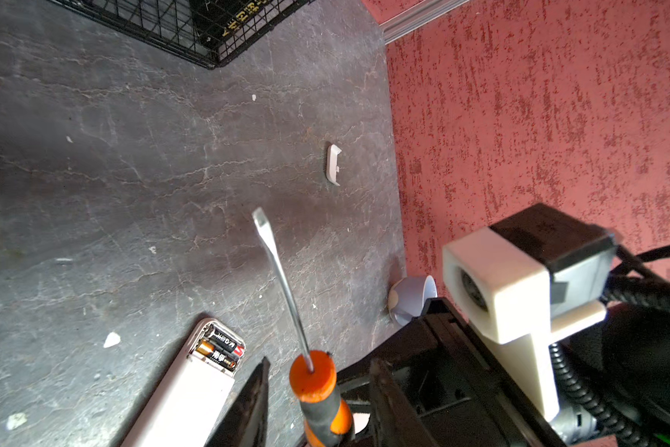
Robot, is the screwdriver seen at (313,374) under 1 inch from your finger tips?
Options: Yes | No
Yes
